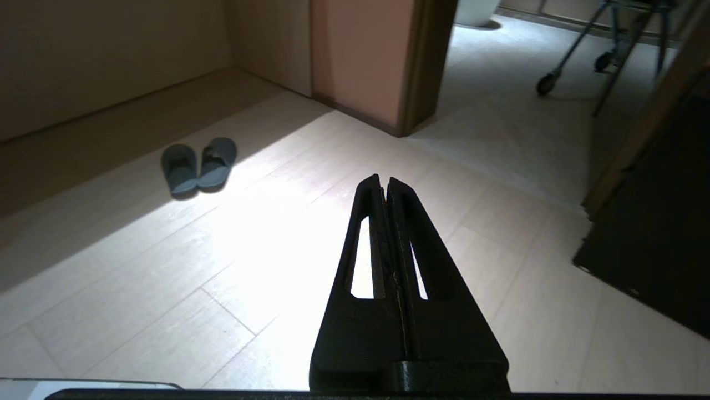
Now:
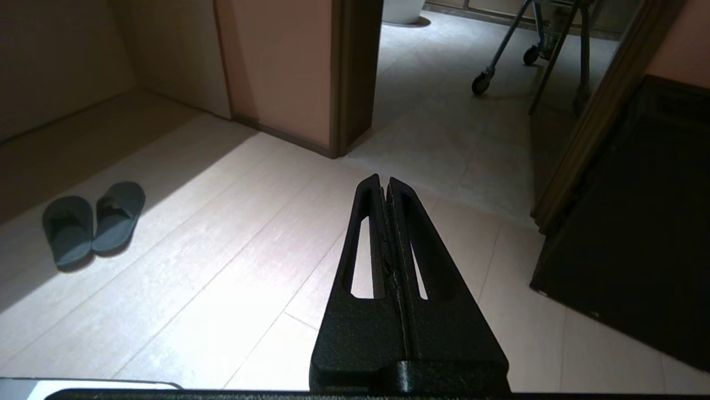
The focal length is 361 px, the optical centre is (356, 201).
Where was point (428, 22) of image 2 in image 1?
[499, 26]
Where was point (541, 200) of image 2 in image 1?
[593, 188]
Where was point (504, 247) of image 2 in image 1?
[551, 227]
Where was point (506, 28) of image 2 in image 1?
[576, 34]
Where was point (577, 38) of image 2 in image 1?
[653, 47]
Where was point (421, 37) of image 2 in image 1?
[491, 39]
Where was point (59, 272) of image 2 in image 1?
[172, 199]
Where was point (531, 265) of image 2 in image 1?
[575, 246]
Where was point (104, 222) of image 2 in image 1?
[205, 166]
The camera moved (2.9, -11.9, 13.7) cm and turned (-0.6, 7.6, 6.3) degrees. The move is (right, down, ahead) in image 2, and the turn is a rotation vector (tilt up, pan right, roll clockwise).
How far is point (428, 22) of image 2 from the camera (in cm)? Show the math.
Match in image 1: (499, 26)
Lens distortion: small
With the camera's turn undone = (499, 26) rotated by (0.6, -7.6, -6.3) degrees = (428, 17)
Parallax in y = 17 - 22 = -5 px, too small to triangulate
Depth by eye ≈ 270.5 cm
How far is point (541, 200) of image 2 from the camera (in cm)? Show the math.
Match in image 1: (593, 188)
Lens distortion: small
With the camera's turn undone = (593, 188) rotated by (0.6, -7.6, -6.3) degrees = (527, 164)
Parallax in y = 164 - 200 = -36 px
Pixels from centre = 164 - 201 = -37 px
Depth = (focal length · move down - pixels from centre · move ahead) / parallax = (361 · (-11.9) - (-37) · 13.7) / (-36) = (-4295.9 - (-506.9)) / (-36) = -3789 / (-36) = 105.2 cm
